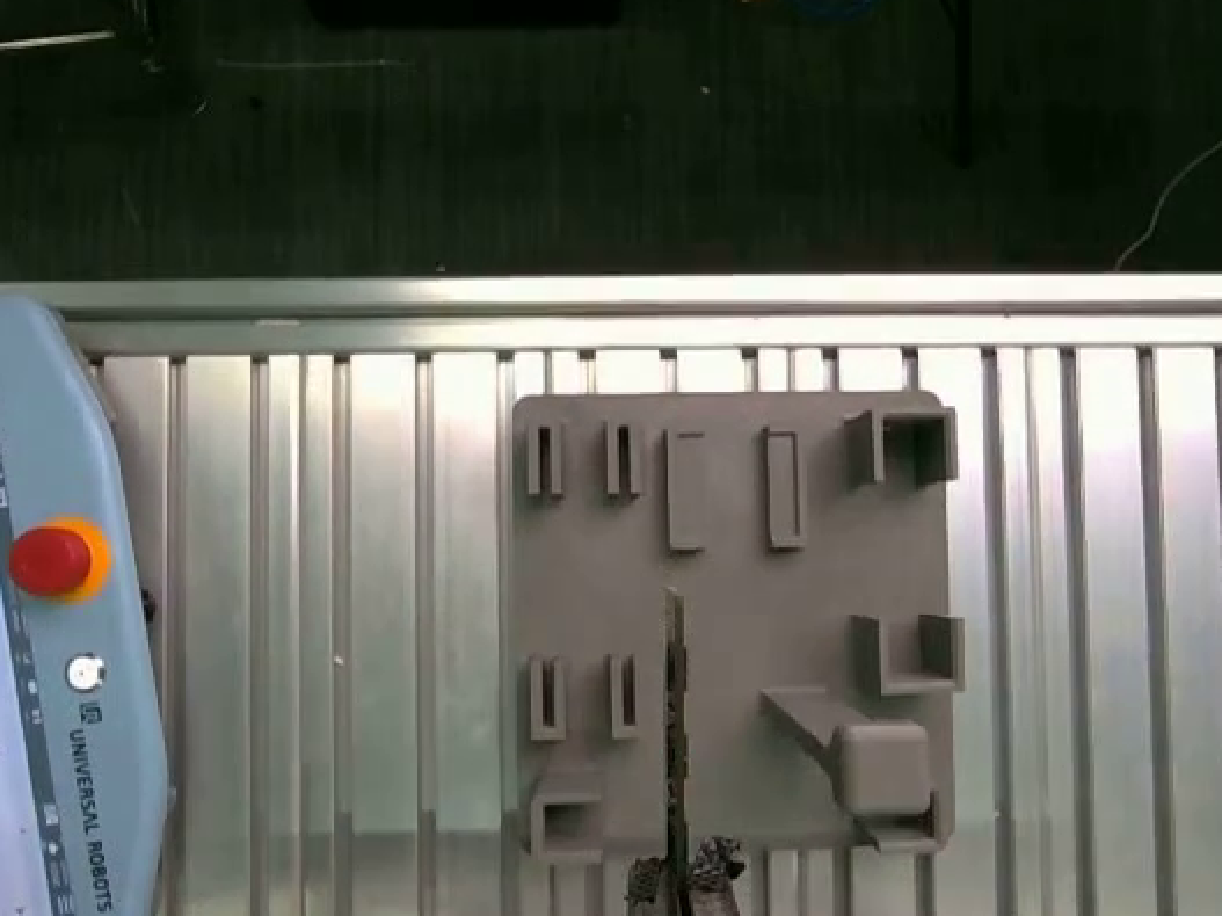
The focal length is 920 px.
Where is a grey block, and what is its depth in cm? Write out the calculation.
Pixel: (789, 513)
Edge pixels: (731, 396), (740, 839)
Apparent span = √((740 − 731)² + (839 − 396)²) = 443 px
Actual span ≈ 21.0 cm
Distance from the camera = focal length × actual span ÷ apparent span = 920 × 21.0 ÷ 443 = 43.6 cm
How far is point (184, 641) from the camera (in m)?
0.435
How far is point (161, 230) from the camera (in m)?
1.245
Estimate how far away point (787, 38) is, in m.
1.280
